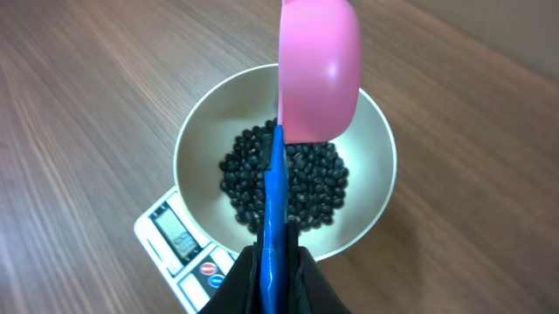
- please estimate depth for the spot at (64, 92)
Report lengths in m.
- Around 0.393 meters
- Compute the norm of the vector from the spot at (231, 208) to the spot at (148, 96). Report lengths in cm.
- Around 21.6 centimeters
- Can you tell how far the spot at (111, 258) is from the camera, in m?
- Around 0.293 meters
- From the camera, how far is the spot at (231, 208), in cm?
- Around 26.1 centimeters
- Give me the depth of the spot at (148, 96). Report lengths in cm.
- Around 37.8 centimeters
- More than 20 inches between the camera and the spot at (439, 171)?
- No
